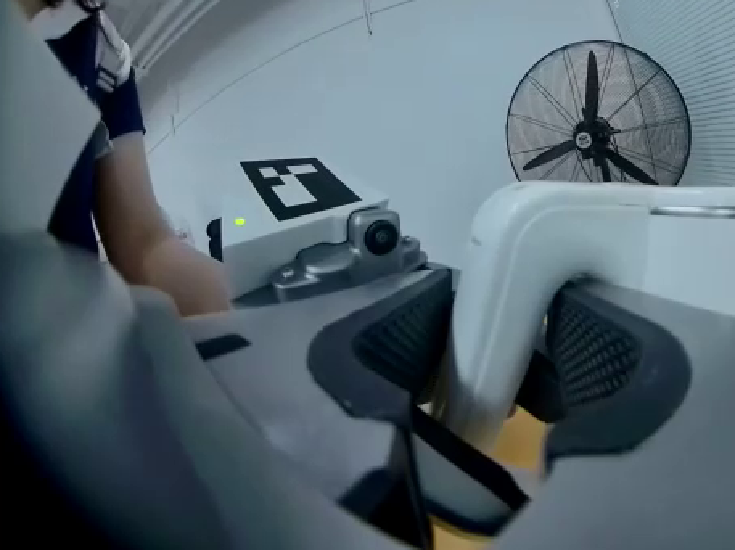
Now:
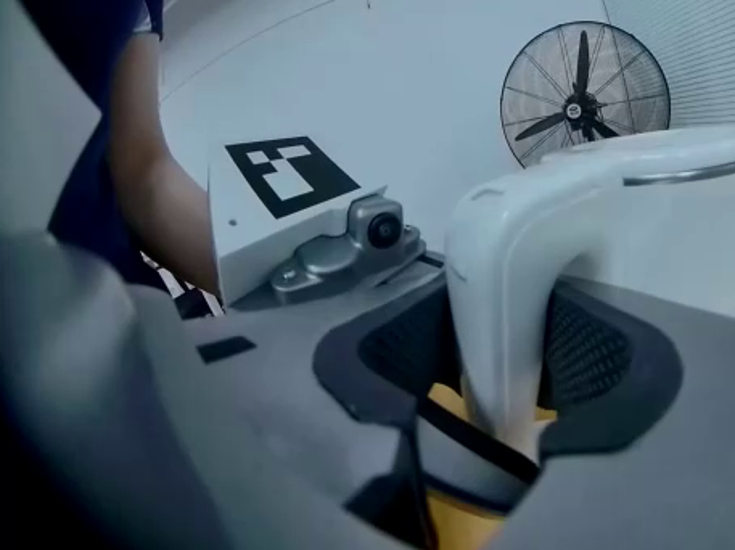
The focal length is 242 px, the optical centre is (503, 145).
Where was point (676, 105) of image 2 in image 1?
[696, 128]
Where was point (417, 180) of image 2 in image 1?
[423, 211]
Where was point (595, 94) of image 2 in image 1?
[608, 119]
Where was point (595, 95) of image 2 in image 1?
[608, 120]
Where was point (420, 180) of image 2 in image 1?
[426, 211]
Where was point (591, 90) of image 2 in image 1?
[602, 115]
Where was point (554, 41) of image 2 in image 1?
[559, 63]
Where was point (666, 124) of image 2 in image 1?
[686, 151]
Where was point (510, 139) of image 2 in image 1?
[518, 168]
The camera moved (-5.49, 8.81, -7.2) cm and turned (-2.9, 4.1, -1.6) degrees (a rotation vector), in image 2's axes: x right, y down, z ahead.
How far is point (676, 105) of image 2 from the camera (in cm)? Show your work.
In image 1: (696, 128)
Lens distortion: too large to triangulate
Estimated depth ≈ 93.5 cm
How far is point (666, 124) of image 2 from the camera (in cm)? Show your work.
In image 1: (686, 151)
Lens distortion: too large to triangulate
Estimated depth ≈ 85.0 cm
